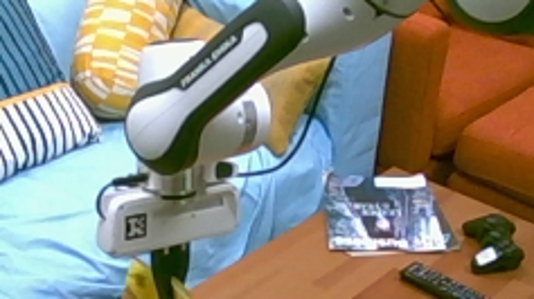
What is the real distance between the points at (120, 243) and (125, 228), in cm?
2.0
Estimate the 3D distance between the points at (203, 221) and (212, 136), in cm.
21.6
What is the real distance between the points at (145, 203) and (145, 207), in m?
0.006
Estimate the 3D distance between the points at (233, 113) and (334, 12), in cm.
18.3
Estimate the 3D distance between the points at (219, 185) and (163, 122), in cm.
22.4
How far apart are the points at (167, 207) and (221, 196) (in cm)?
8.4
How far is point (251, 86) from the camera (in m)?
0.882
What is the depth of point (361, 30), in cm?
84.9
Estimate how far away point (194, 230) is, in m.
1.144
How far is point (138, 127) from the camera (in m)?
0.940
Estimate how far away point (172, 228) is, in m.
1.120
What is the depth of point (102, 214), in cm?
106.7
